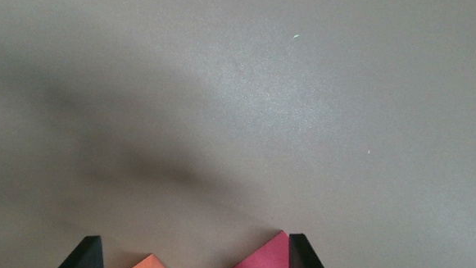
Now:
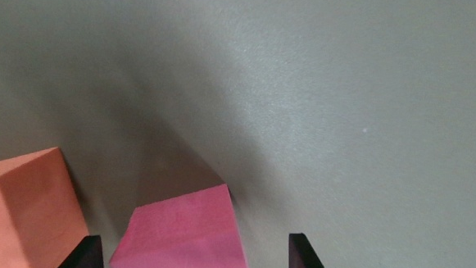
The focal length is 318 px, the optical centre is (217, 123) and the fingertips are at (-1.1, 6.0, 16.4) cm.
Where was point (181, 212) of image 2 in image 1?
out of view
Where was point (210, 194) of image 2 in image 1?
[277, 244]
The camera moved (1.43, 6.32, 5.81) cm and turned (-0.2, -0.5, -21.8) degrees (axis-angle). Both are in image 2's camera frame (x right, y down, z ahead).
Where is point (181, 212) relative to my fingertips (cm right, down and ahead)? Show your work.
Same point in image 1: out of view, so can't triangulate
Estimated depth ≈ 16.5 cm
Right of the camera = (x - centre x) × depth / focal length = (181 - 217) × 16.5 / 318 = -1.9 cm
Down from the camera = (y - centre y) × depth / focal length = (212 - 123) × 16.5 / 318 = 4.6 cm
From the fingertips = (right, down, depth) - fingertips = (-1.9, 4.6, 16.5) - (-1.1, 6.0, 16.4) = (-0.8, -1.4, 0.1) cm
Would the fingertips close on that exact spot? maybe
